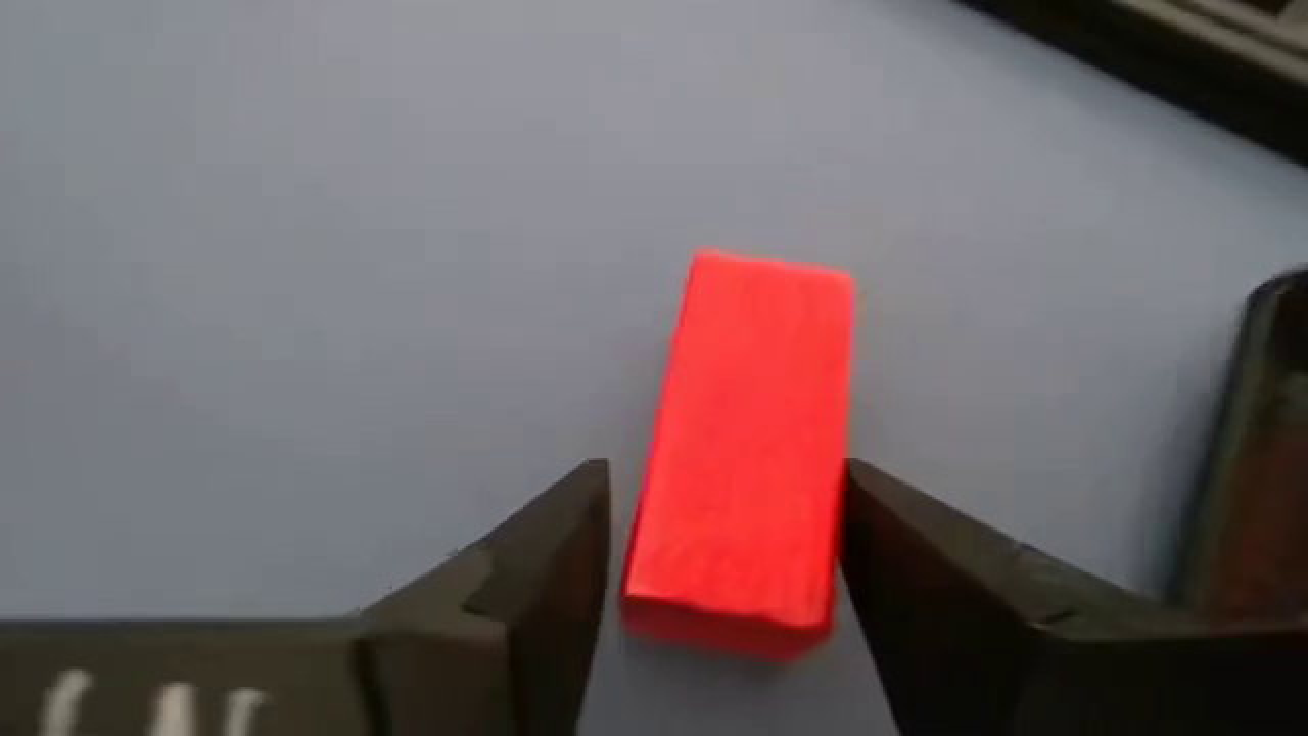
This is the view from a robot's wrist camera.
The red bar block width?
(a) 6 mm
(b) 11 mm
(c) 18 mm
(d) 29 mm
(d)
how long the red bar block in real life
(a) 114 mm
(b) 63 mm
(b)
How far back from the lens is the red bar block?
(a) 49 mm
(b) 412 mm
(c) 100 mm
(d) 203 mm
(c)
